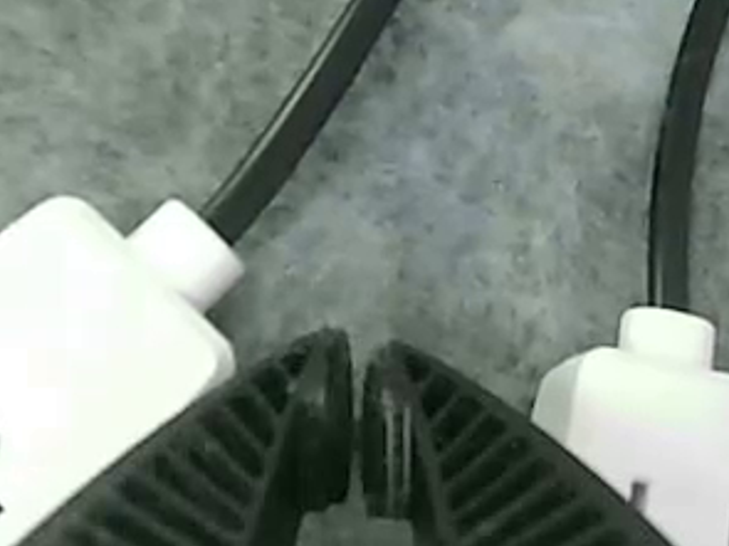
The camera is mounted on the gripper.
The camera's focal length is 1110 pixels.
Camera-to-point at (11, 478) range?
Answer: 11.7 cm
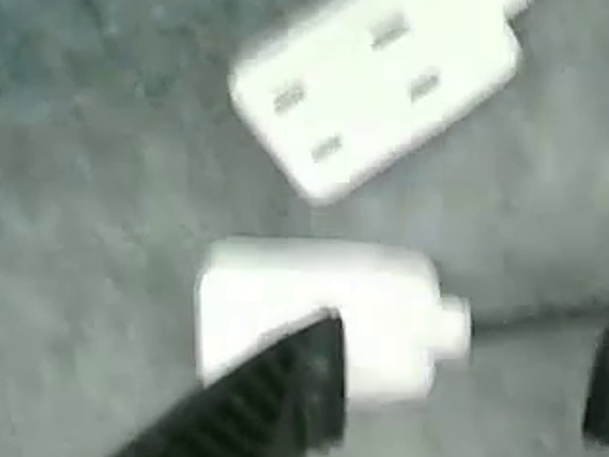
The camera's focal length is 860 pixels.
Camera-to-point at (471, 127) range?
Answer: 17.7 cm
